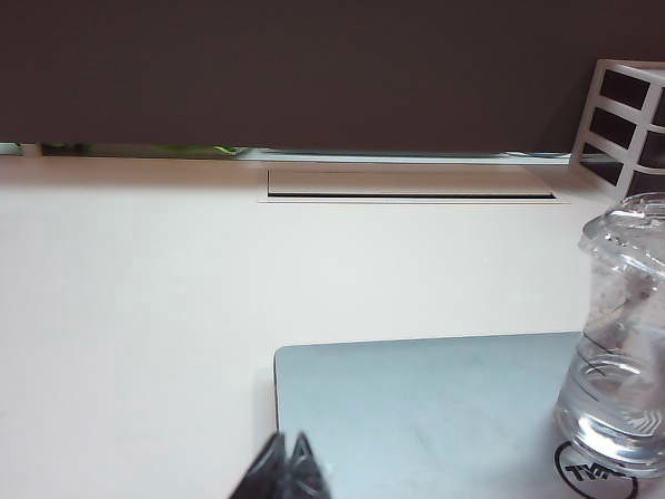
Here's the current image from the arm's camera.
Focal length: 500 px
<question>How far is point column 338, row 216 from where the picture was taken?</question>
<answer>57.5 cm</answer>
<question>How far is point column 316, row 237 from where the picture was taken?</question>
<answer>52.3 cm</answer>
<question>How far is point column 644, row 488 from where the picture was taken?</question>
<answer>25.6 cm</answer>
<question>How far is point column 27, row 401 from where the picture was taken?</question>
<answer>31.1 cm</answer>
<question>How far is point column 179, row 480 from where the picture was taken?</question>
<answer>26.9 cm</answer>
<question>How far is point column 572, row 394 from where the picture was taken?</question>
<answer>27.1 cm</answer>
